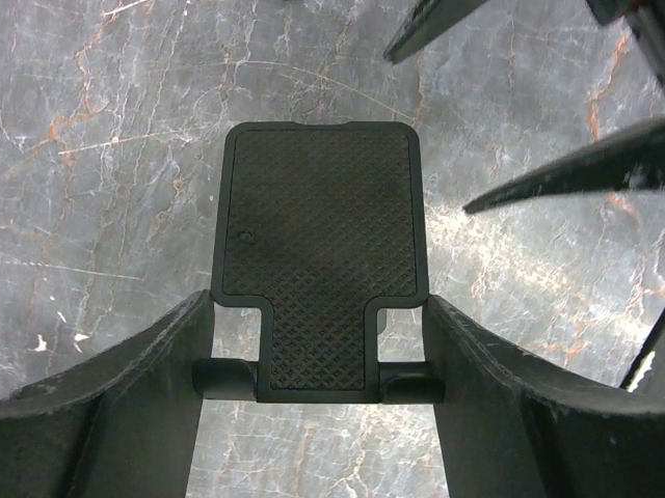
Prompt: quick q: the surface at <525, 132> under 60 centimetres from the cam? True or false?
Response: true

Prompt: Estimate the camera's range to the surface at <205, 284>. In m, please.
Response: 0.29 metres

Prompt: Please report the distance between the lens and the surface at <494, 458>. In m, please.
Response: 0.08 metres

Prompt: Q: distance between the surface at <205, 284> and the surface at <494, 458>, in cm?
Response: 23 centimetres

